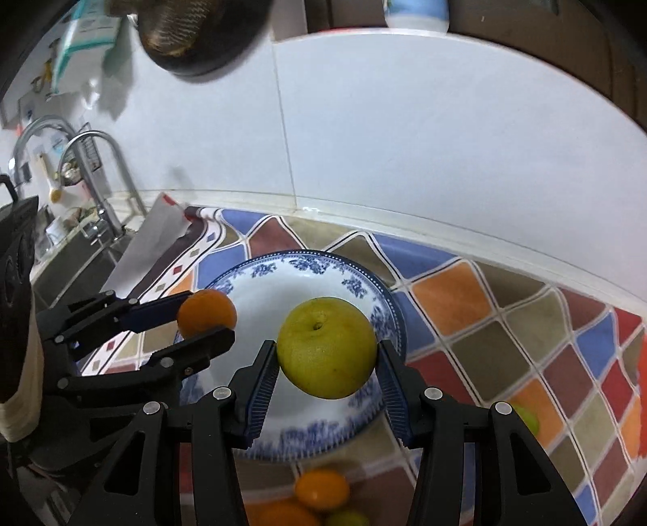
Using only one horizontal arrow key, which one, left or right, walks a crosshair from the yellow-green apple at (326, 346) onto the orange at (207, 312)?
Left.
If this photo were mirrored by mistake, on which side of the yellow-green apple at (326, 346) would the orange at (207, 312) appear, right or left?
Right.
